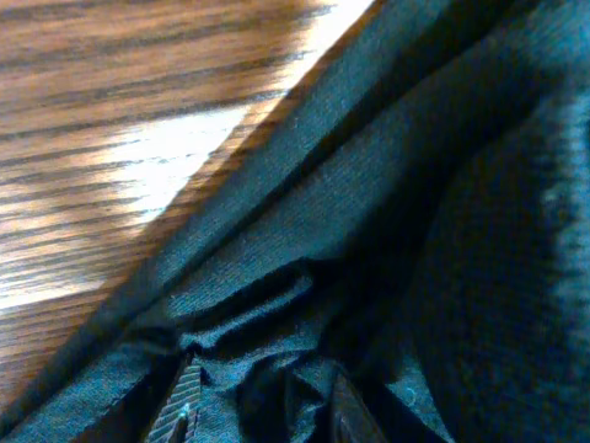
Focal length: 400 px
point (188, 313) distance from lens ... 8 centimetres
farther of point (306, 321) and point (133, 132) ... Point (306, 321)
distance from camera to point (60, 357) ... 9 centimetres
depth to point (76, 259) ... 8 centimetres
depth reading for point (221, 345) ... 9 centimetres
point (462, 44)–point (60, 357) distance ... 10 centimetres
